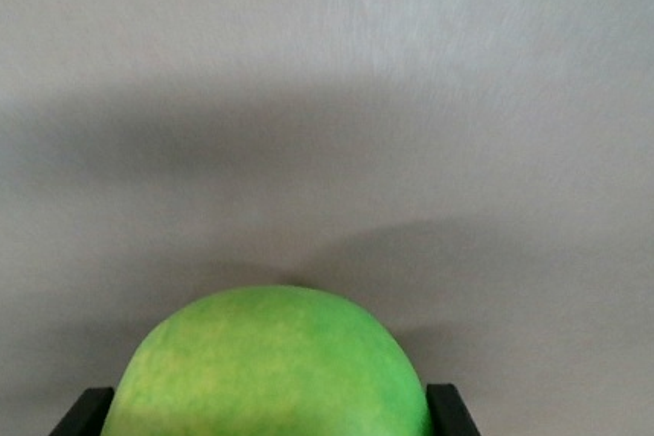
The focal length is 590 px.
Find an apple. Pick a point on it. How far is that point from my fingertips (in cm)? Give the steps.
Where the fingertips would meet: at (271, 403), depth: about 16.4 cm
Apple: at (267, 429), depth: about 11.2 cm
Ahead = object depth - fingertip depth = 11.2 - 16.4 = -5.2 cm
Right of the fingertips: about 0.3 cm
Down from the fingertips: about -1.4 cm
Total distance = sqrt(ahead^2 + right^2 + down^2) = sqrt((-5.2)^2 + 0.3^2 + (-1.4)^2) = 5.4 cm
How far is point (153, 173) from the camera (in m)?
0.182
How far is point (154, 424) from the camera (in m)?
0.116
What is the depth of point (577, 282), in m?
0.186
